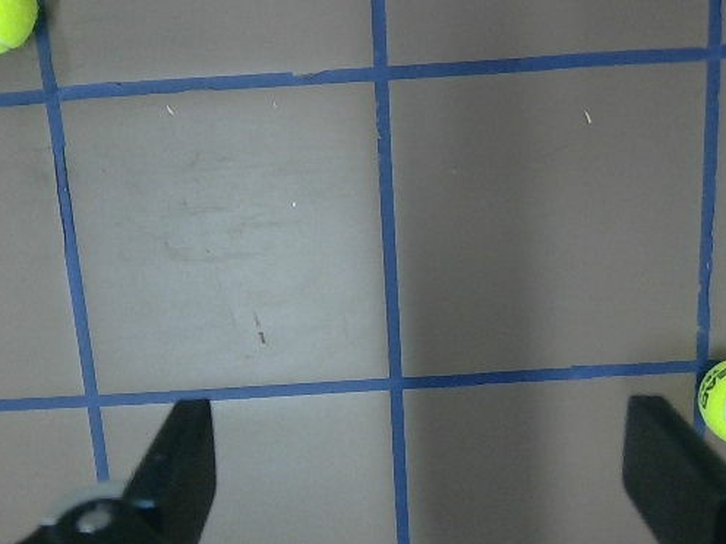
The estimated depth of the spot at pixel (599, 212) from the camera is 50.5 cm.
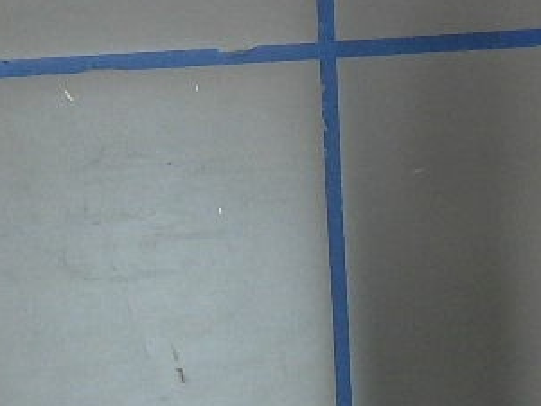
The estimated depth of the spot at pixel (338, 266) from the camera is 50.7 cm.
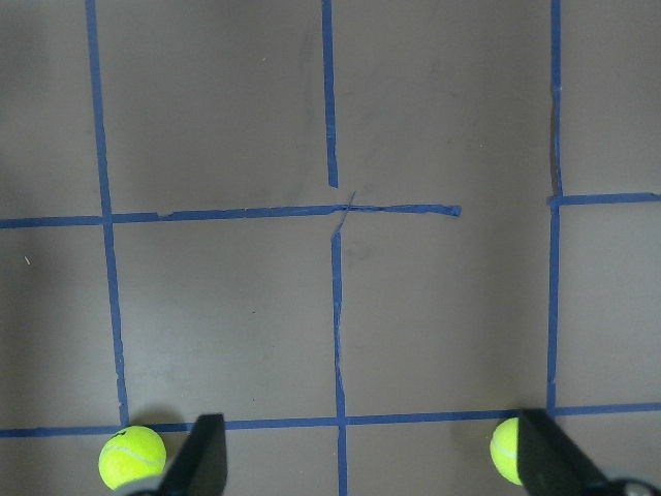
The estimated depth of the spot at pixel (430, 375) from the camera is 54.3 cm.
